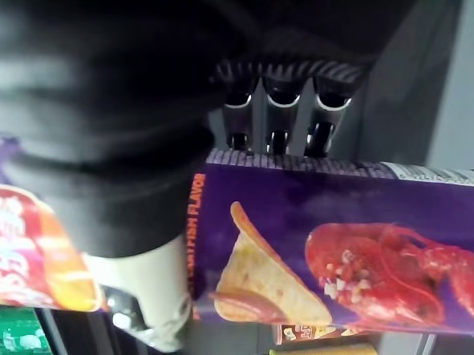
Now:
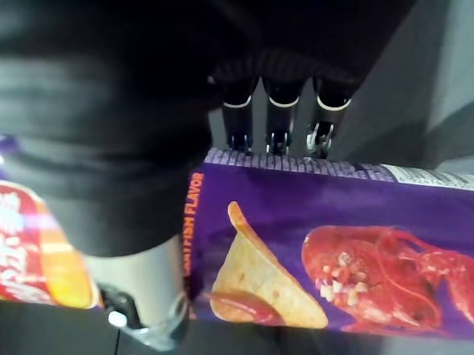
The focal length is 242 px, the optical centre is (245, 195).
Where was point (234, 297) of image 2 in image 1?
moved
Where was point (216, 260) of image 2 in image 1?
moved
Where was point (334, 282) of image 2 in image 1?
moved
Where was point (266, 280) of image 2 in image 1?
moved
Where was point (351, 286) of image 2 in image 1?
moved
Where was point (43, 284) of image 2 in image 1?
moved
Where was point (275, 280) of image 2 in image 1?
moved
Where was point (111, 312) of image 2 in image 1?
on the gripper
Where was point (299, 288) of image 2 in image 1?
moved
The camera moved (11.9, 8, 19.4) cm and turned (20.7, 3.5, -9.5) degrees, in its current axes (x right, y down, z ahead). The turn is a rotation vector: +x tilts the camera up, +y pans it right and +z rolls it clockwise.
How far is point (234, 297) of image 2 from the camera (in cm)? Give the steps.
In image 1: it moved, so can't triangulate
Depth by eye ≈ 8.5 cm
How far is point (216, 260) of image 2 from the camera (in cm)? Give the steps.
In image 1: it moved, so can't triangulate
Depth by eye ≈ 8.5 cm
